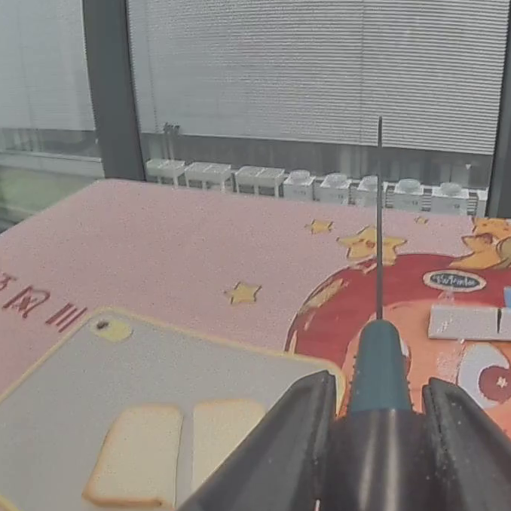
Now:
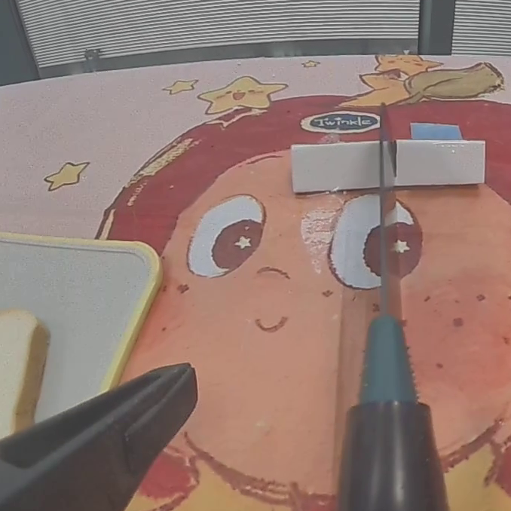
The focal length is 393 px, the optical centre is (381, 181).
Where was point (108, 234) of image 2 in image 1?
[295, 350]
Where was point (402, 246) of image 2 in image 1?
[502, 382]
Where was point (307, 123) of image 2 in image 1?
[427, 279]
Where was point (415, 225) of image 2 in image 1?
[510, 368]
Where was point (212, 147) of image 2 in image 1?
[359, 289]
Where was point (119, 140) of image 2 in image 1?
[282, 269]
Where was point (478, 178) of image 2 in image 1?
out of view
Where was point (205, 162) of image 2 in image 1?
[358, 302]
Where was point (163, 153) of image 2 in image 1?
[322, 288]
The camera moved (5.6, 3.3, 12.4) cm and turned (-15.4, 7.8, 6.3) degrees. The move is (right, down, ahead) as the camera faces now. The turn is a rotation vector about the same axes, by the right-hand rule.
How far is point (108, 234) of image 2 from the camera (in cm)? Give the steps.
Same point in image 1: (295, 350)
Lens distortion: too large to triangulate
Depth by eye ≈ 20.0 cm
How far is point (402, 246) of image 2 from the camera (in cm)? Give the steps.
Same point in image 1: (502, 382)
Lens distortion: too large to triangulate
Depth by eye ≈ 20.0 cm
